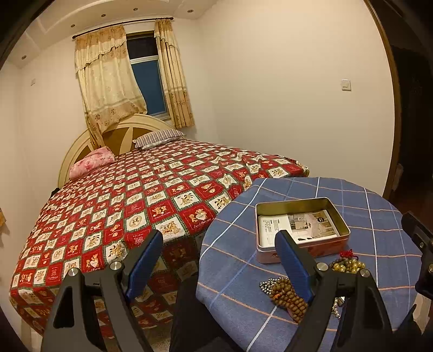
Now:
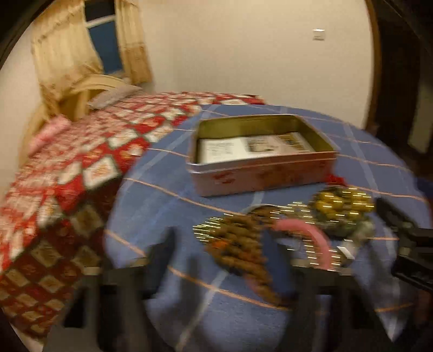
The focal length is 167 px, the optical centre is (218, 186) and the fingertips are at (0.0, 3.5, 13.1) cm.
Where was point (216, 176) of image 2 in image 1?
[273, 253]
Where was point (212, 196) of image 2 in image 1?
[268, 263]
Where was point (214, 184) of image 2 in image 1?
[271, 257]
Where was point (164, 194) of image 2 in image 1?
[237, 260]
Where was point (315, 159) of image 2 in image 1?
[334, 241]
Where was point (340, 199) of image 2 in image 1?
[344, 267]
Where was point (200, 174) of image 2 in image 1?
[263, 252]
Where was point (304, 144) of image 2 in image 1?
[330, 221]
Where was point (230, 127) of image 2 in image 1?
[279, 207]
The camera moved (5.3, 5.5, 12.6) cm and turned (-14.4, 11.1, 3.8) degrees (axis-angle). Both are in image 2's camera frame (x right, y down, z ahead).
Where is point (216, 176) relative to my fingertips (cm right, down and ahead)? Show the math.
Same point in image 1: (273, 253)
Lens distortion: too large to triangulate
Estimated depth ≈ 19.2 cm
Right of the camera = (x - centre x) * depth / focal length = (216 - 218) * 19.2 / 167 = -0.2 cm
Down from the camera = (y - centre y) * depth / focal length = (176 - 186) * 19.2 / 167 = -1.1 cm
From the fingertips = (right, down, depth) - fingertips = (-0.2, -1.1, 19.2) - (0.0, 3.5, 13.1) = (-0.2, -4.6, 6.1) cm
Would closing now pinch that exact spot? no
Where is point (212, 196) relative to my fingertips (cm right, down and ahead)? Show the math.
Same point in image 1: (268, 263)
Lens distortion: too large to triangulate
Estimated depth ≈ 21.2 cm
Right of the camera = (x - centre x) * depth / focal length = (212 - 218) * 21.2 / 167 = -0.8 cm
Down from the camera = (y - centre y) * depth / focal length = (196 - 186) * 21.2 / 167 = 1.3 cm
From the fingertips = (right, down, depth) - fingertips = (-0.8, 1.3, 21.2) - (0.0, 3.5, 13.1) = (-0.8, -2.2, 8.1) cm
Would closing now pinch that exact spot? no
